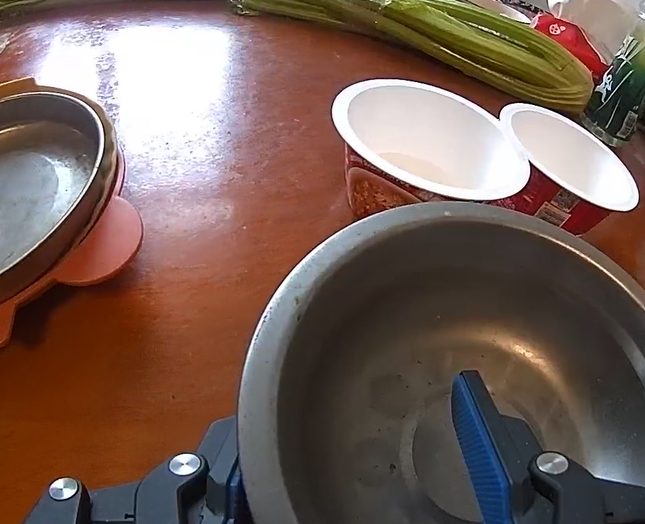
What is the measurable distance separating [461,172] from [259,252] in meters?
0.135

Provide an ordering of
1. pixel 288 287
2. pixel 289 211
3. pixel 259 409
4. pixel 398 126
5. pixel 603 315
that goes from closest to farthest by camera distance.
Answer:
pixel 259 409, pixel 288 287, pixel 603 315, pixel 289 211, pixel 398 126

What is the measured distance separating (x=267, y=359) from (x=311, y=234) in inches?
5.16

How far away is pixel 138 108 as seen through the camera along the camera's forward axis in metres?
0.271

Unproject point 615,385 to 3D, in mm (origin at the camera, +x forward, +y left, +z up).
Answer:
(121, -103, -44)

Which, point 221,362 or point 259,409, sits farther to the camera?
point 221,362

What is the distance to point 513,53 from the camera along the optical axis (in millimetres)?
362

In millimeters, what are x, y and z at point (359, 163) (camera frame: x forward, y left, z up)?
(199, -17, 47)

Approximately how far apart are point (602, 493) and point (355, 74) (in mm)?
364

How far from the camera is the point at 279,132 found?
0.904ft

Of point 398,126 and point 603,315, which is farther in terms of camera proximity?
point 398,126

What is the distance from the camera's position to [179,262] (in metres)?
0.195

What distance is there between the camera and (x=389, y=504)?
109 millimetres

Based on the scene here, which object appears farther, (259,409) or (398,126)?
(398,126)

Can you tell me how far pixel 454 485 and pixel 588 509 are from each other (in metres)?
0.066

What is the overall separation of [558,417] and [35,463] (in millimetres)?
197

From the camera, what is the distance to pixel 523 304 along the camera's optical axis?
13.9 cm

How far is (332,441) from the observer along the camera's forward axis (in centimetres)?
11.2

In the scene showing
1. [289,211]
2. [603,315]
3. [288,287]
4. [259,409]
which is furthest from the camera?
[289,211]

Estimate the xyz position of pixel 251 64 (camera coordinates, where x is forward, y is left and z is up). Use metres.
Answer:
(0.335, 0.064, 0.168)

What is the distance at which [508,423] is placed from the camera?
87 millimetres

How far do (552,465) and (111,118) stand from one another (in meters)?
0.306

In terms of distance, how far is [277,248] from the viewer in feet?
0.692
